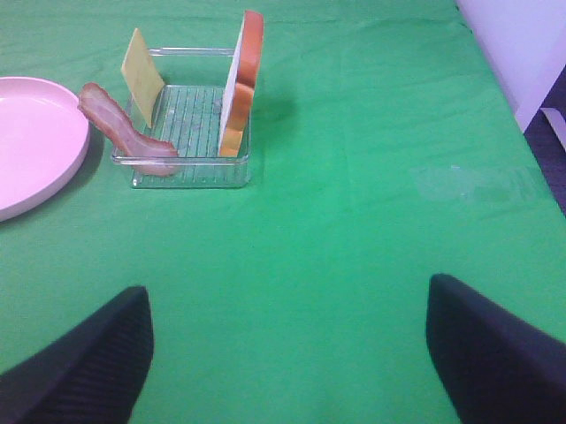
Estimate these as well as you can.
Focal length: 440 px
Taken left-right from the claw, the bacon @ (101, 109) is located 0.165 meters left.
The fingertips would draw even with the bacon @ (101, 109) after a forward move of 0.323 meters.
